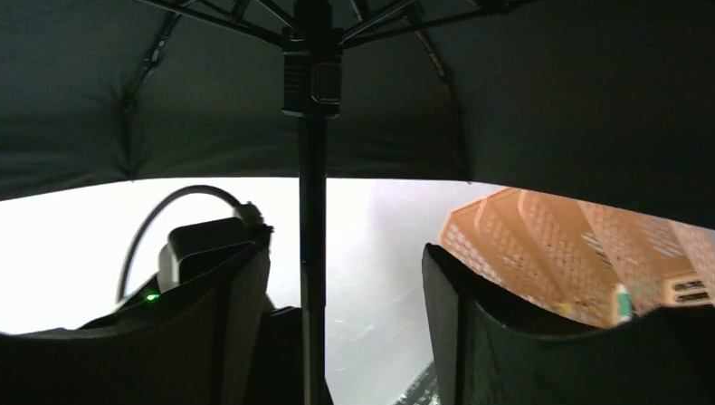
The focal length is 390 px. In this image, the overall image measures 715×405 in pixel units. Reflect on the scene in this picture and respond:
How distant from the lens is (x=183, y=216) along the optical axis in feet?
2.51

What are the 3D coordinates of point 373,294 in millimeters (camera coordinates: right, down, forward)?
(37, 213, 905)

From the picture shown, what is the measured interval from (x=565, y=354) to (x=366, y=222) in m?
0.85

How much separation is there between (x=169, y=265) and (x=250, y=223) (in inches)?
1.92

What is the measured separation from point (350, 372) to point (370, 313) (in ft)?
0.46

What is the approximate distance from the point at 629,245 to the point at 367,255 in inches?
19.99

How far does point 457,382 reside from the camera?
0.317 ft

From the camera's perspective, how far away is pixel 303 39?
144 mm

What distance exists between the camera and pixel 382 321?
91.2 cm

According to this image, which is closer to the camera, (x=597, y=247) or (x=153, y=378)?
(x=153, y=378)

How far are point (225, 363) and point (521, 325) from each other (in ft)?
0.25

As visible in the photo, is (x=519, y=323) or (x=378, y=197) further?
(x=378, y=197)

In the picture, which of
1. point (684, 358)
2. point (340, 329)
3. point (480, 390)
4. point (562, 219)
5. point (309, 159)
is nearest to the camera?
point (684, 358)

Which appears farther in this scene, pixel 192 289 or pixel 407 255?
pixel 407 255

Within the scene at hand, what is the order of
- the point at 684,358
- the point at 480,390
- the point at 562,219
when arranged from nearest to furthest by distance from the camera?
the point at 684,358 → the point at 480,390 → the point at 562,219

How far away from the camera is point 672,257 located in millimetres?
589

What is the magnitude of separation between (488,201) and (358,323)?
42.5 cm

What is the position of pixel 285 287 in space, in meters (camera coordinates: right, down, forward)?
(-0.155, 0.184, 0.851)

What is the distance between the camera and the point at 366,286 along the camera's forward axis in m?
0.90

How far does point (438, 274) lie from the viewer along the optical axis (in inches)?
4.60

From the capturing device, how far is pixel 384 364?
0.92 m

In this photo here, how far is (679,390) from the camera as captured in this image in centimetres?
3.4

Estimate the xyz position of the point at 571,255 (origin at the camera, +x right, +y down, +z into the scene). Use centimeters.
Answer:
(36.1, 9.0, 65.1)
